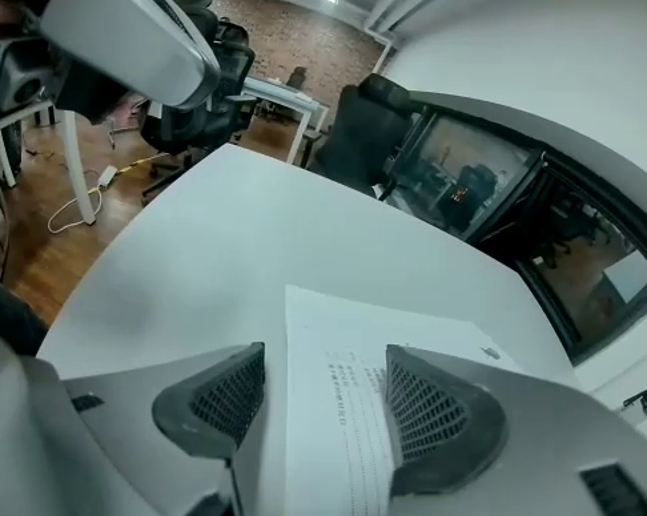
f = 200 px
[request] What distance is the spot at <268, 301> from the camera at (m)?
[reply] 0.151 m.
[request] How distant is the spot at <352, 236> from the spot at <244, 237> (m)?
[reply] 0.137 m.
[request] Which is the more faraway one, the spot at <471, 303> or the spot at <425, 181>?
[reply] The spot at <425, 181>.
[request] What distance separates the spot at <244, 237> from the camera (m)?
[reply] 0.186 m.
